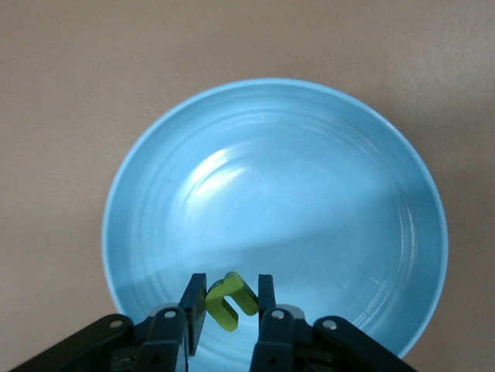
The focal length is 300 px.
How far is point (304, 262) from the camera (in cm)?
19.4
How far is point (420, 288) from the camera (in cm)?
17.4
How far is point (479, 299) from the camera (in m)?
0.194
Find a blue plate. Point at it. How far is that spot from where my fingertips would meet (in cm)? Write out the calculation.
Where the fingertips would meet: pixel (231, 302), depth ≈ 16.4 cm
Blue plate: pixel (279, 177), depth ≈ 18.9 cm
Forward = object depth − fingertip depth = 18.9 − 16.4 = 2.5 cm
Right of the fingertips ≈ 2.9 cm
Down from the fingertips ≈ -6.9 cm
Total distance = √(forward² + right² + down²) = √(2.5² + 2.9² + (-6.9)²) = 7.9 cm
